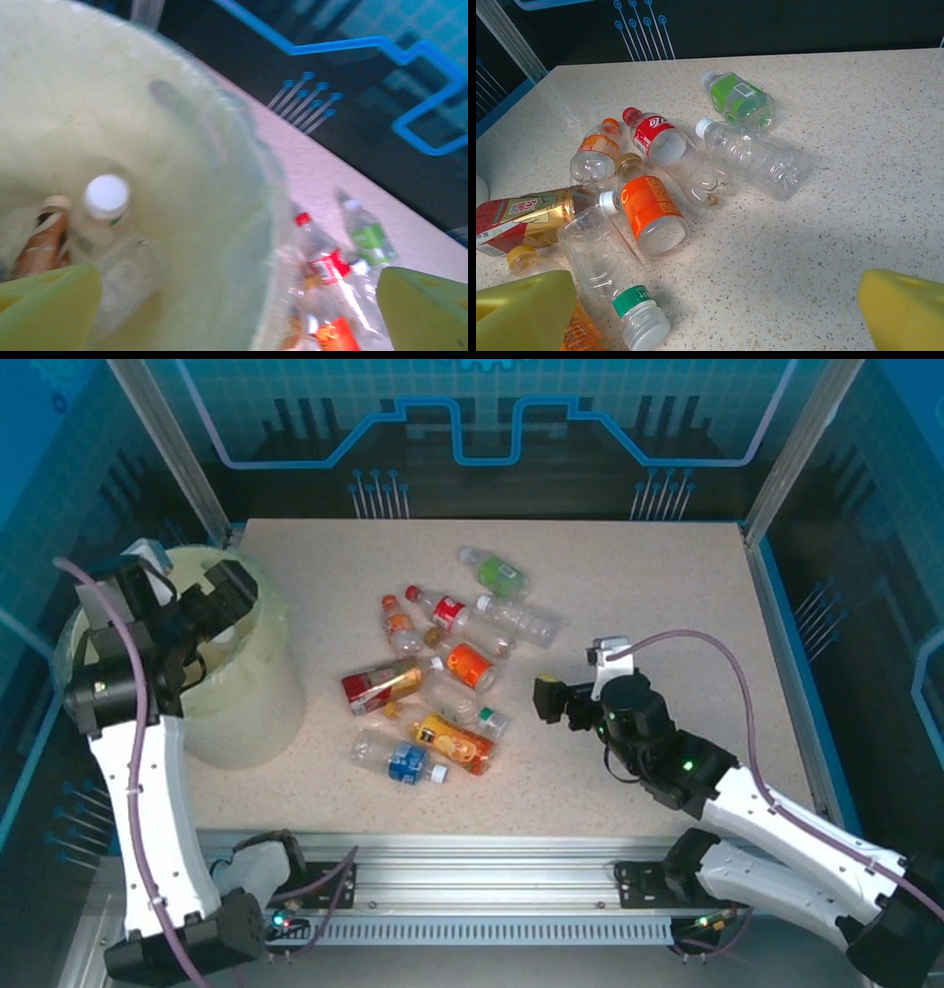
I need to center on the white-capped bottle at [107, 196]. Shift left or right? Left.
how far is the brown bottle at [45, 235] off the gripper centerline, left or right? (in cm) Left by 23.2 centimetres.
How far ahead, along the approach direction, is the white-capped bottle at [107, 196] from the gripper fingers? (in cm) 16.2 centimetres.
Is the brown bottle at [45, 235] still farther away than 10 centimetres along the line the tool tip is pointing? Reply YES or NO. YES.
